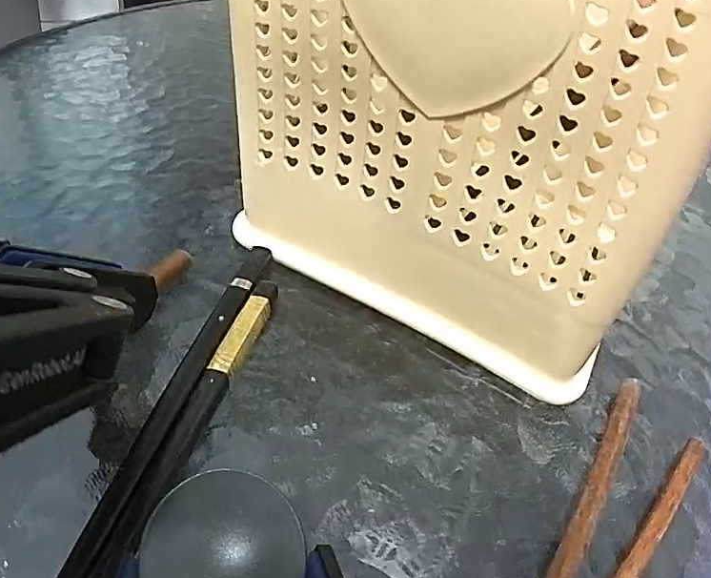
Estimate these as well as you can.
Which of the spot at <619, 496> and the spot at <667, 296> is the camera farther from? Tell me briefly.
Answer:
the spot at <667, 296>
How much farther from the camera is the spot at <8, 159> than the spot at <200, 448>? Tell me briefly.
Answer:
It's 4.0 inches deeper.
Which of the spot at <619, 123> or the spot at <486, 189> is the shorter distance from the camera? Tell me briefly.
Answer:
The spot at <619, 123> is closer.
